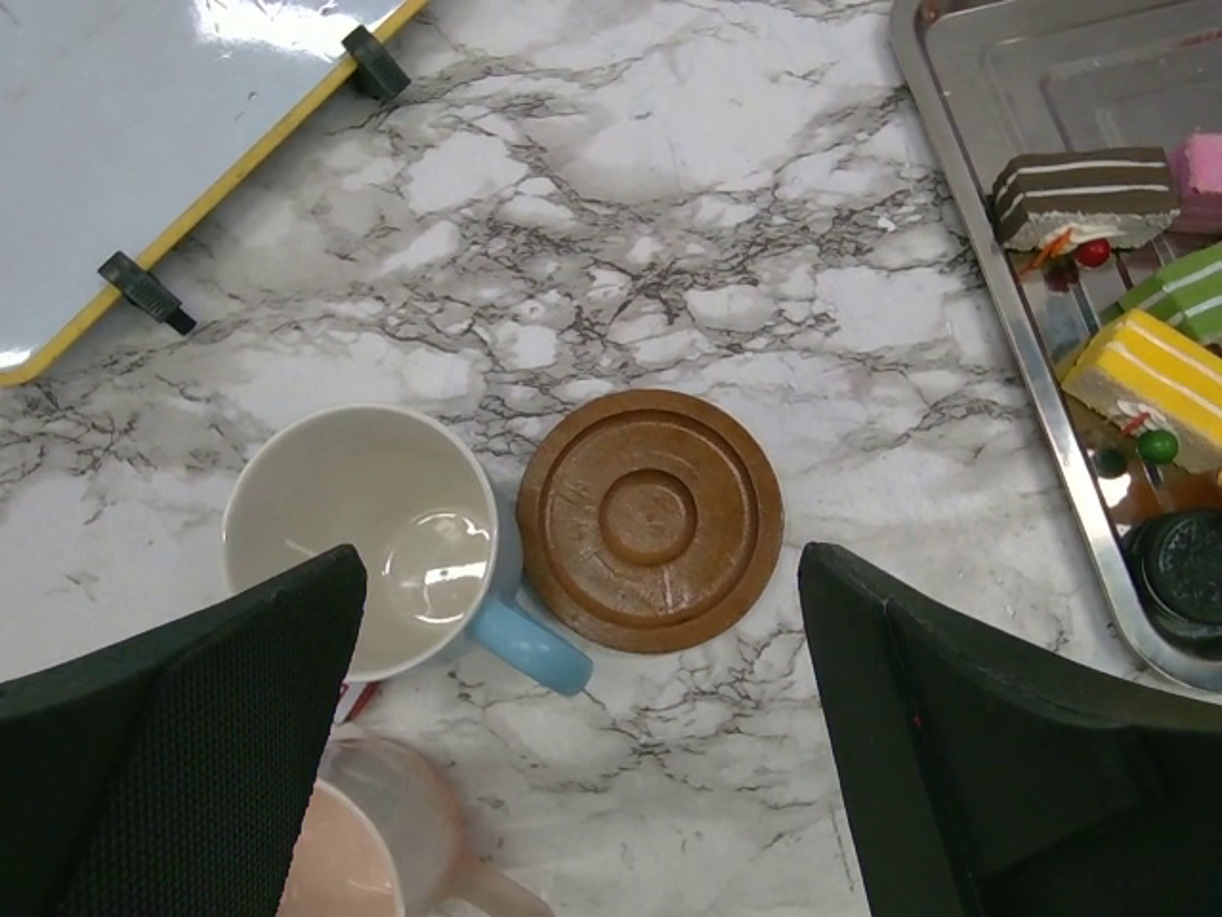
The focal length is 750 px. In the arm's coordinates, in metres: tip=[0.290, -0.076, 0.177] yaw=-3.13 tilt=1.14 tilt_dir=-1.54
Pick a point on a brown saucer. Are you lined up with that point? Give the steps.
Brown saucer: at (652, 516)
Spot straight below the gripper: (619, 617)
Offset right in the image ~ 0.014 m
Offset up in the image ~ 0.041 m
Image right, in the arm's axes = (cos(yaw), sin(yaw)) = (cos(-3.13), sin(-3.13)) = (-1.000, -0.012)
Image up, in the arm's axes = (-sin(yaw), cos(yaw)) = (0.012, -1.000)
Move = offset right * image right + offset up * image up = 0.014 * (-1.000, -0.012) + 0.041 * (0.012, -1.000) = (-0.014, -0.041) m
New position = tip + move = (0.290, -0.076) + (-0.014, -0.041) = (0.276, -0.117) m
Distance to move = sqrt((-0.014)**2 + (-0.041)**2) = 0.043 m
Lined up (within 0.02 m)? 0.043 >= 0.02, so no
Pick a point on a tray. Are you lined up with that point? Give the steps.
Tray: at (1012, 77)
Spot straight below the gripper: (619, 617)
Offset right in the image ~ 0.193 m
Offset up in the image ~ 0.252 m
Image right, in the arm's axes = (cos(yaw), sin(yaw)) = (cos(-3.13), sin(-3.13)) = (-1.000, -0.012)
Image up, in the arm's axes = (-sin(yaw), cos(yaw)) = (0.012, -1.000)
Move = offset right * image right + offset up * image up = 0.193 * (-1.000, -0.012) + 0.252 * (0.012, -1.000) = (-0.190, -0.254) m
New position = tip + move = (0.290, -0.076) + (-0.190, -0.254) = (0.100, -0.330) m
Distance to move = sqrt((-0.190)**2 + (-0.254)**2) = 0.317 m
Lined up (within 0.02 m)? 0.317 >= 0.02, so no
